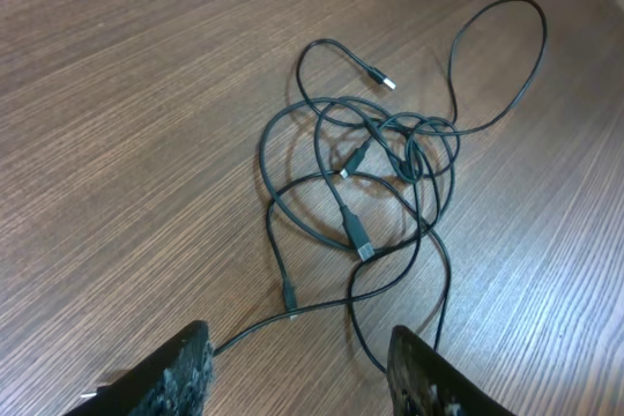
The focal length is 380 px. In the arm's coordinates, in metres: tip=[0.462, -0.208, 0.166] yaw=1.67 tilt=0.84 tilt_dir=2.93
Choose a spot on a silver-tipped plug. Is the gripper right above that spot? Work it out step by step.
Silver-tipped plug: pixel (364, 247)
Spot straight below the gripper: (218, 339)
Offset right in the picture ~ 0.113 m
Offset up in the picture ~ 0.072 m
Picture right, in the arm's axes = (cos(yaw), sin(yaw)) = (cos(1.67), sin(1.67)) = (-0.099, 0.995)
Picture up, in the arm's axes = (-sin(yaw), cos(yaw)) = (-0.995, -0.099)
Move = offset right * picture right + offset up * picture up = 0.113 * (-0.099, 0.995) + 0.072 * (-0.995, -0.099) = (-0.083, 0.105) m
Goal = tip + move = (0.462, -0.208) + (-0.083, 0.105) = (0.379, -0.103) m
Length of the move = sqrt((-0.083)**2 + 0.105**2) = 0.134 m
Lined up (within 0.02 m)? 0.134 >= 0.02, so no
